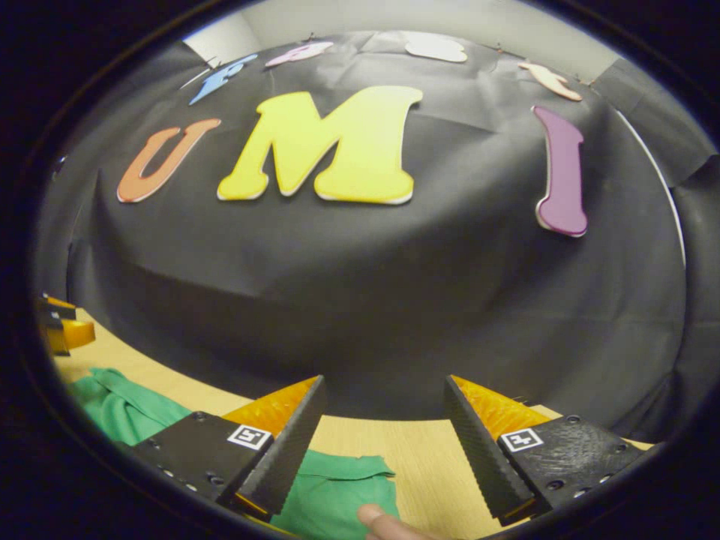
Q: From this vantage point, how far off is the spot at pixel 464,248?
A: Around 0.314 meters.
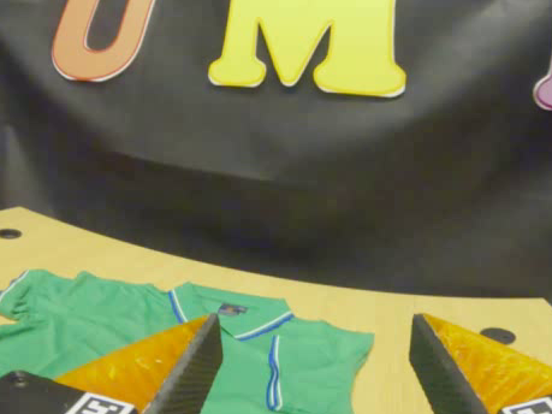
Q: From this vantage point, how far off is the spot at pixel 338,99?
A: Around 0.595 meters.
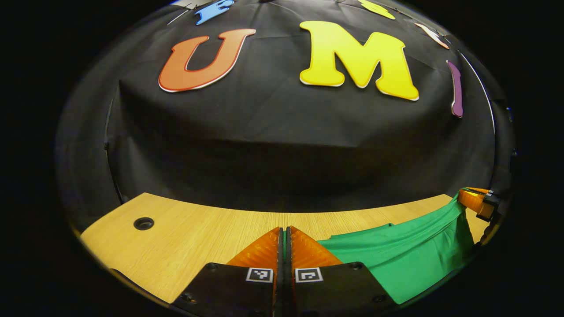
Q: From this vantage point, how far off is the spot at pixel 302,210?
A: Around 0.320 meters.
